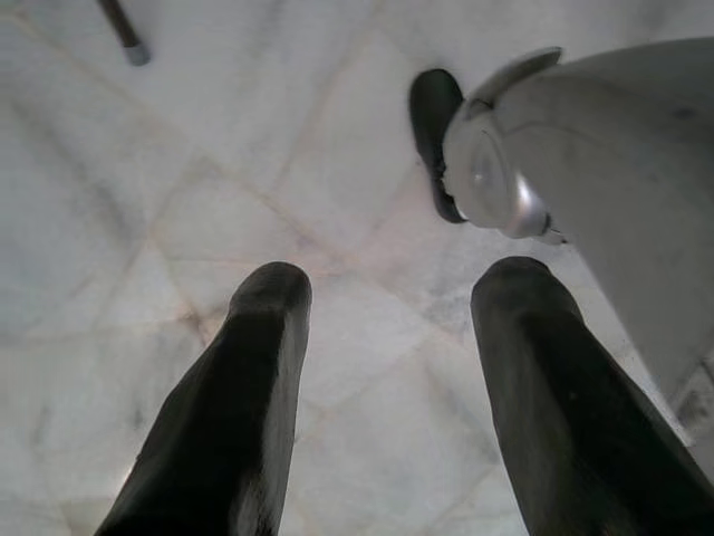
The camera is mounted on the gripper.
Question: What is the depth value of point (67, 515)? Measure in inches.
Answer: 30.8 in.

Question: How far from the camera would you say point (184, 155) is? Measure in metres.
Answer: 0.572 m.

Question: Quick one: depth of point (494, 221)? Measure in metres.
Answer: 0.271 m.

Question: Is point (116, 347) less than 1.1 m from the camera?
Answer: Yes.

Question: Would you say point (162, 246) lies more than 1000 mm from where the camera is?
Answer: No.

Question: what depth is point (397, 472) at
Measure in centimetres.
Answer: 72.6 cm.

